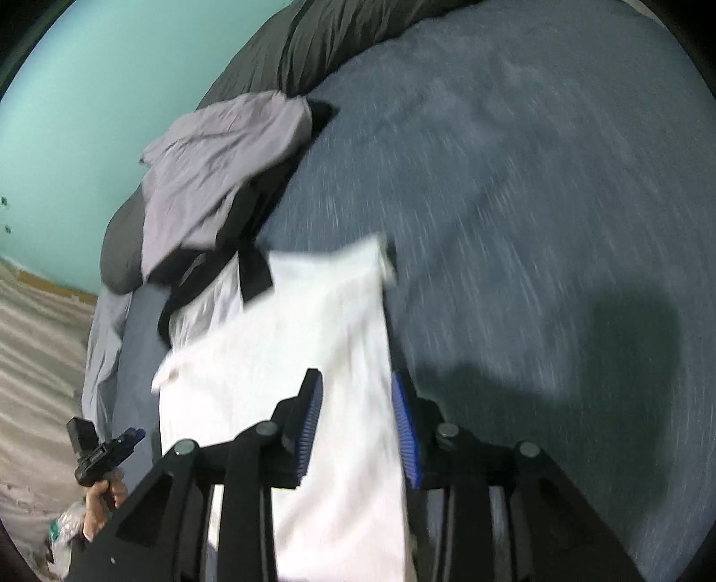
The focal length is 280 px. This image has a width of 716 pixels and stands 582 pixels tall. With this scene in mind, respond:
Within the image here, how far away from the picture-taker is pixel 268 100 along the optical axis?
0.387m

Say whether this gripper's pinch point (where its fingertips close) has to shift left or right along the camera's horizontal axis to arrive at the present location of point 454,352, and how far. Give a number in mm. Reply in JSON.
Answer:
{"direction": "right", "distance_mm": 58}

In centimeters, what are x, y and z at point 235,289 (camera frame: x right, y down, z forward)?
(-15.9, -2.3, 33.5)

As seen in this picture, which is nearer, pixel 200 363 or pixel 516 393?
pixel 516 393

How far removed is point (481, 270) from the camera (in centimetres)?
16.0

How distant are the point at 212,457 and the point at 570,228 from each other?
8.36 inches

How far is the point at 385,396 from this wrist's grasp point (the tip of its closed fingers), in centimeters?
4.3

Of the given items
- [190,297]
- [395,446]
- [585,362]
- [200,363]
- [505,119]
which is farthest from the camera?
[190,297]

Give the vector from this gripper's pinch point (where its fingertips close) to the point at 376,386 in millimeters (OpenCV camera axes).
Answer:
(12, 14, 40)

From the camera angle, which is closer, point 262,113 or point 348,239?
point 348,239

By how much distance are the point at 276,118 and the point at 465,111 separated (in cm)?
30.5

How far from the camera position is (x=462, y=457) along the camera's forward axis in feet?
0.221

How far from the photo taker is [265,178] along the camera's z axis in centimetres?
35.0

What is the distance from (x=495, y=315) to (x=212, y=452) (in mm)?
156

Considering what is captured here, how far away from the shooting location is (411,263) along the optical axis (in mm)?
195

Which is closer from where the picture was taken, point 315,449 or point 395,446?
point 395,446

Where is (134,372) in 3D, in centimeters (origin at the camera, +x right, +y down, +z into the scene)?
(-71.3, 21.0, 64.3)

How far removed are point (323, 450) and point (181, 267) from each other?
365mm

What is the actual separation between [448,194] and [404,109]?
0.513 feet

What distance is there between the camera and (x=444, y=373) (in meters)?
0.157

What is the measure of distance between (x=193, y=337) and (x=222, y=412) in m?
0.145

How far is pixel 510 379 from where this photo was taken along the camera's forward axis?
13.2 cm

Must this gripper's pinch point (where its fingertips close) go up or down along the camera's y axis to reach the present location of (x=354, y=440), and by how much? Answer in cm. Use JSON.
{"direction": "down", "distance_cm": 5.2}

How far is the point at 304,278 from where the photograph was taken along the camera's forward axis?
251mm

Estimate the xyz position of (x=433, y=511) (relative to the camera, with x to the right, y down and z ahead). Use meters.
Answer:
(0.049, 0.129, 0.132)

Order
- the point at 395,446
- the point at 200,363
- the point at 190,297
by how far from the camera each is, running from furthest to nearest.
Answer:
the point at 190,297 → the point at 200,363 → the point at 395,446

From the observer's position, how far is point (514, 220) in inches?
6.06
